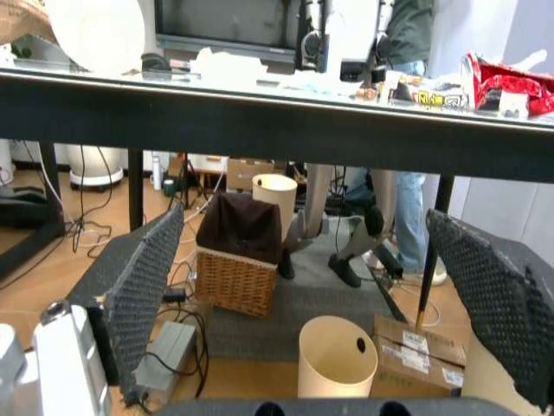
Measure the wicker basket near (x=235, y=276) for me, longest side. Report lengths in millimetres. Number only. 295
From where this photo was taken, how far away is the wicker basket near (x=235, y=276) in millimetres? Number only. 1072
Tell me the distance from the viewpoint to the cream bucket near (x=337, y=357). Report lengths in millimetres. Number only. 919
